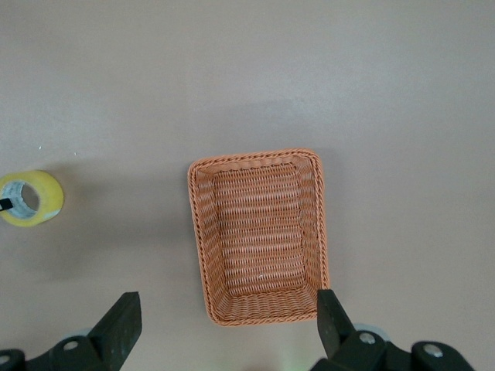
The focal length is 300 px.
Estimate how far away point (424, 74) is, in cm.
54.9
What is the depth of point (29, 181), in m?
0.573
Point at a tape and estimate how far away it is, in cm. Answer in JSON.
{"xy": [30, 198], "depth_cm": 62.6}
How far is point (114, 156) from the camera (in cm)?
60.5
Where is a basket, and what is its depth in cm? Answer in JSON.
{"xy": [259, 233], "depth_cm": 61.9}
